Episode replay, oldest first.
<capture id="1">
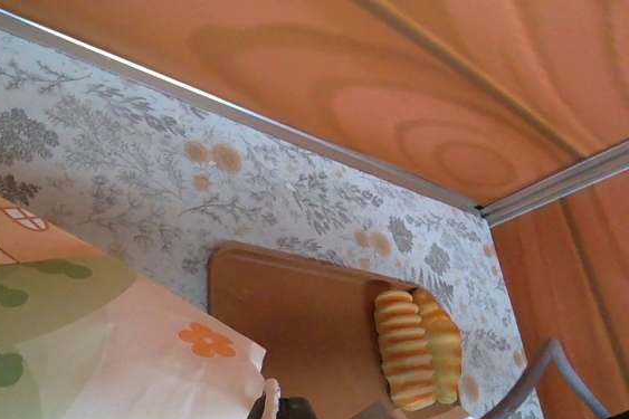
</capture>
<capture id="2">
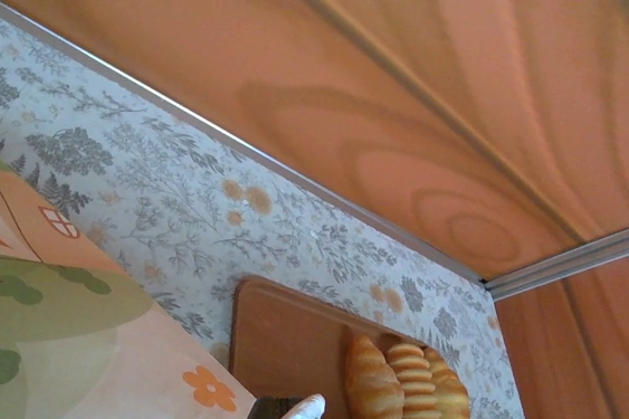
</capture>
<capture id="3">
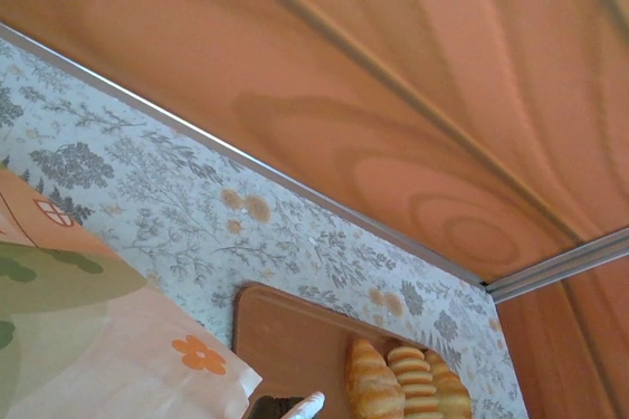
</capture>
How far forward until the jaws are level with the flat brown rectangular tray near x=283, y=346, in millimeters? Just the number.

317

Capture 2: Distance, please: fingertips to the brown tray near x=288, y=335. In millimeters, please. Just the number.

384

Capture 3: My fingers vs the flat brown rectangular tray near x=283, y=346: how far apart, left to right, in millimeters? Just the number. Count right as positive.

7

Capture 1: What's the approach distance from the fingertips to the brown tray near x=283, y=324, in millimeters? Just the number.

322

